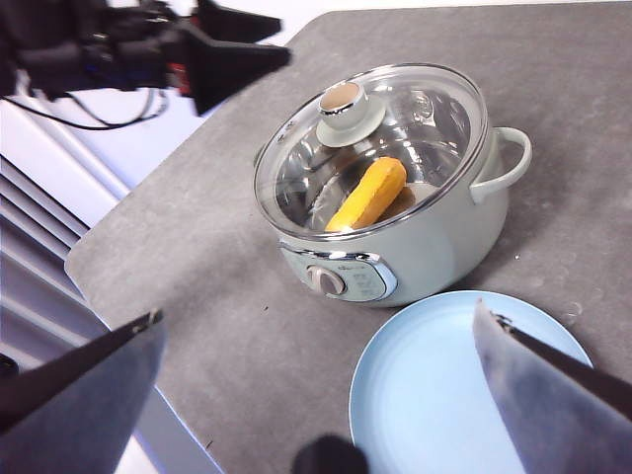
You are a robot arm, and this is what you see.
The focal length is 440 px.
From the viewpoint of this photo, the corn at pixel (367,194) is 18.5 in away.
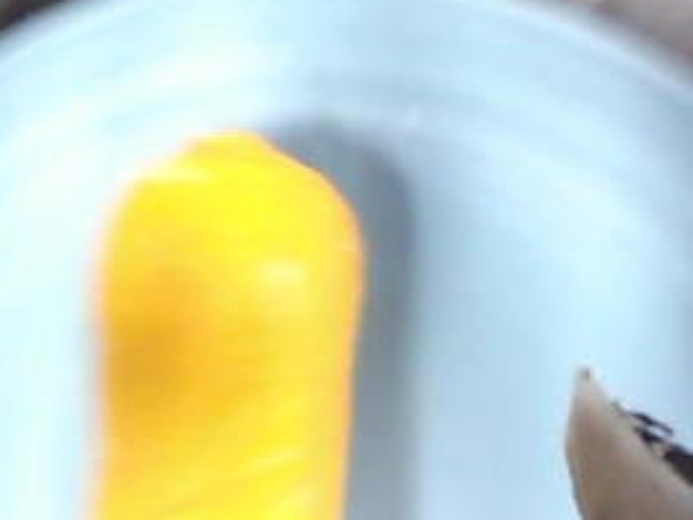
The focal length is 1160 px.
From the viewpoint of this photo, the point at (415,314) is 7.8 in away.
